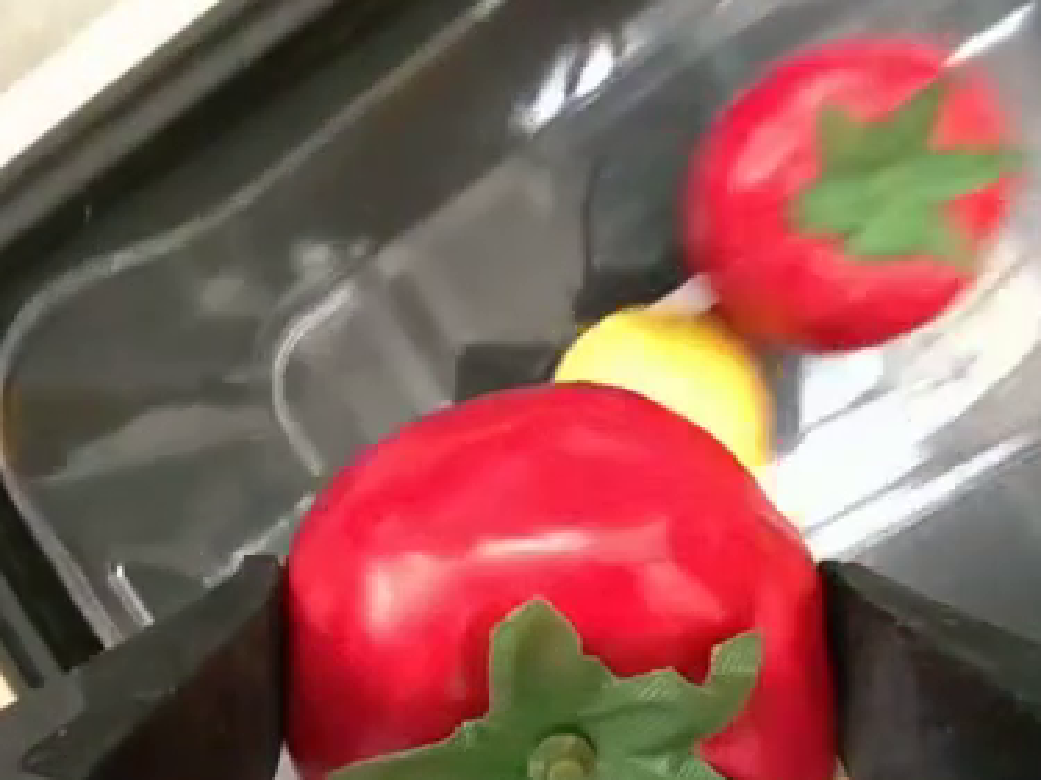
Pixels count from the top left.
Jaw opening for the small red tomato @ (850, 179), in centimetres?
6.4 cm
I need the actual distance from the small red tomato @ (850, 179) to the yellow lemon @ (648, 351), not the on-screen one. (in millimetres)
55 mm
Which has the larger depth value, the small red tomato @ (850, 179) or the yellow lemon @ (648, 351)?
the yellow lemon
